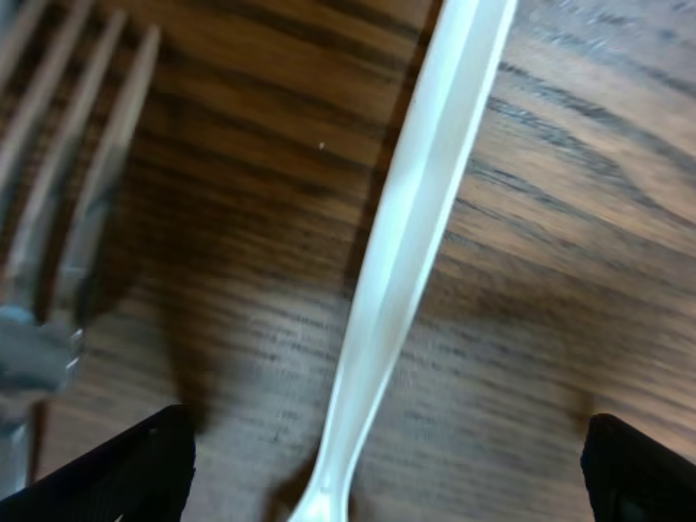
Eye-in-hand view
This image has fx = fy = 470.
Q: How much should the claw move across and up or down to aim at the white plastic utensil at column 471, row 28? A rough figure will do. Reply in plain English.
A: Needs 0.01 metres to the right and 0.07 metres up to point at the white plastic utensil at column 471, row 28.
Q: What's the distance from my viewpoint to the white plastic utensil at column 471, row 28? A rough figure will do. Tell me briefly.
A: Roughly 0.07 metres from the viewpoint.
